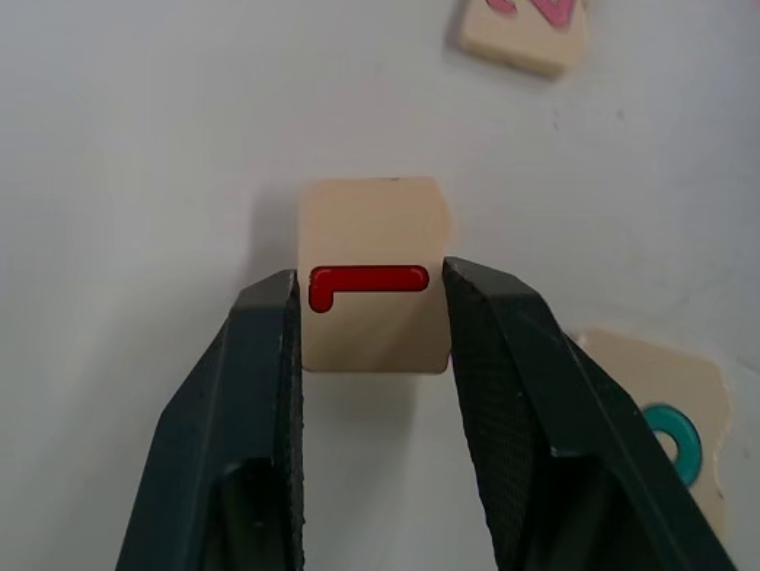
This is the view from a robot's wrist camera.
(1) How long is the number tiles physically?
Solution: Roughly 1.4 inches.
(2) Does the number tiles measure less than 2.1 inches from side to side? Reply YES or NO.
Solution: YES.
